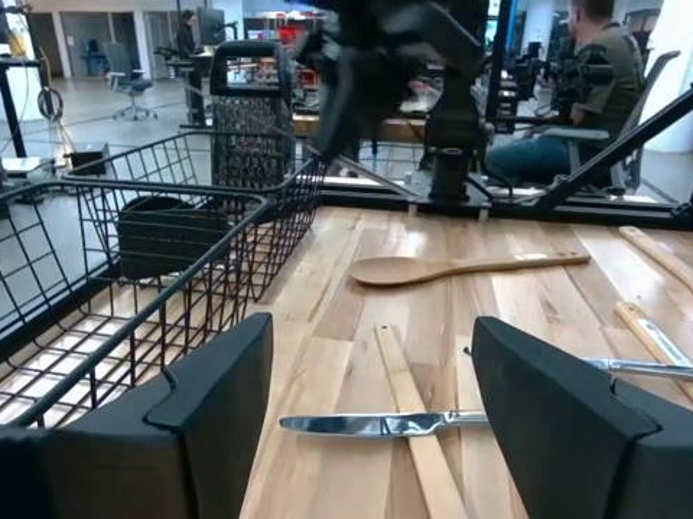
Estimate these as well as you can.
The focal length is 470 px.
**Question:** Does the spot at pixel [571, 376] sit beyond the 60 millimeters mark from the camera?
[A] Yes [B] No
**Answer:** [A] Yes

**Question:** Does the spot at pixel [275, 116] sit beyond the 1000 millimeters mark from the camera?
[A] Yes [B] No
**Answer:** [B] No

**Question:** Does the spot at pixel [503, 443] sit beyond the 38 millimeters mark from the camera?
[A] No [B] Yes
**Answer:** [B] Yes

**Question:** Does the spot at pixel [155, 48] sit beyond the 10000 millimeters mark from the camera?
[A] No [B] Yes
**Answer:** [A] No

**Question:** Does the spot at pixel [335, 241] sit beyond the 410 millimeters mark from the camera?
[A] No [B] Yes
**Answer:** [B] Yes

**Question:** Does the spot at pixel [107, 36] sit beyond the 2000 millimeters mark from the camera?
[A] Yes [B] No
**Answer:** [A] Yes

